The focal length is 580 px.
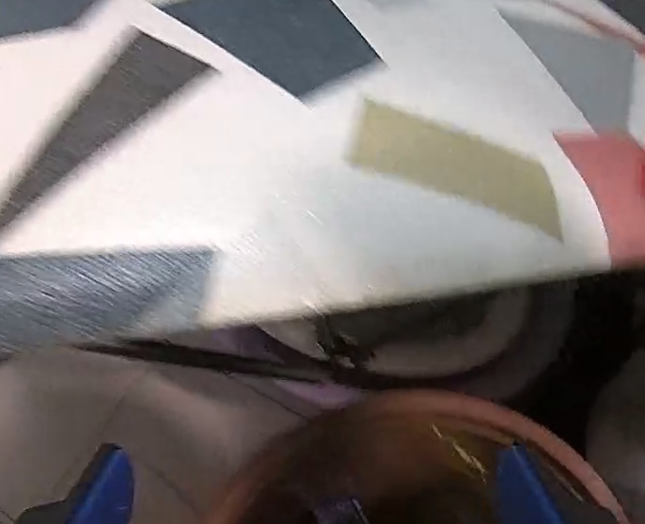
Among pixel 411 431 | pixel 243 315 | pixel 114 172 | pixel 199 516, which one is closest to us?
pixel 243 315

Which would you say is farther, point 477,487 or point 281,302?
point 477,487

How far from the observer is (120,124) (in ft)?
0.696

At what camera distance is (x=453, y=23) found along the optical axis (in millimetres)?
314

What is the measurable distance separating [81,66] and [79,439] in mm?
510

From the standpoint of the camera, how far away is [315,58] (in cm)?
26.2

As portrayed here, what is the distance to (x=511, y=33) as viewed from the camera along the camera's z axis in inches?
12.61

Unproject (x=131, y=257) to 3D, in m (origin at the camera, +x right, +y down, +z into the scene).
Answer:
(-0.059, -0.002, 0.172)

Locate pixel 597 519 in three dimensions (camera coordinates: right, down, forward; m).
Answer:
(0.048, 0.044, 0.085)

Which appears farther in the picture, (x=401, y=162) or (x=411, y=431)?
(x=411, y=431)

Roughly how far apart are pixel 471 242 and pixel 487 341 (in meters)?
0.355

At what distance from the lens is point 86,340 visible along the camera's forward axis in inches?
6.24

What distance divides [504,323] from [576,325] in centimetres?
18.0

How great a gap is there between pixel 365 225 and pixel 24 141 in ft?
0.439

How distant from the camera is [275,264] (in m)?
0.180

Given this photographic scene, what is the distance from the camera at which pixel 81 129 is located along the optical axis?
0.682 ft

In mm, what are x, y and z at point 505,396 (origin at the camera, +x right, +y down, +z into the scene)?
(172, 125, 515)

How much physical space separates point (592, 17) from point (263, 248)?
349mm

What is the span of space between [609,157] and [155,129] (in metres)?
0.201

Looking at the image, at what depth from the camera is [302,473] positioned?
1.077 feet

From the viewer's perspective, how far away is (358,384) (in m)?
0.503

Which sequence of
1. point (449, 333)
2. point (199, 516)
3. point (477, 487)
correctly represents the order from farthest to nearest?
1. point (199, 516)
2. point (449, 333)
3. point (477, 487)
